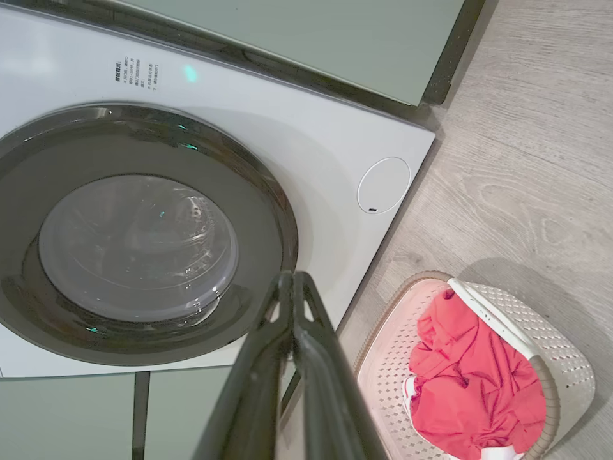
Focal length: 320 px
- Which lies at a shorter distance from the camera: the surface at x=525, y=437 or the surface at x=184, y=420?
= surface at x=525, y=437
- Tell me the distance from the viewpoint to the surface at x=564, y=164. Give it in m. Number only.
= 0.420
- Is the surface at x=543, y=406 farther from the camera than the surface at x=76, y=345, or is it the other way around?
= surface at x=76, y=345
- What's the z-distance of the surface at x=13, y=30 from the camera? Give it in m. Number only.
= 0.311
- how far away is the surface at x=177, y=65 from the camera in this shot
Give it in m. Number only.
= 0.383
